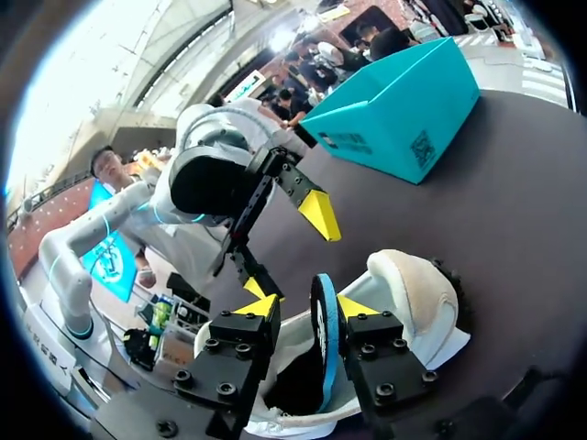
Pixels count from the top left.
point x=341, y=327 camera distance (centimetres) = 8.3
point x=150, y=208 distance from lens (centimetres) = 45.0
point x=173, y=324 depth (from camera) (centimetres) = 138.3
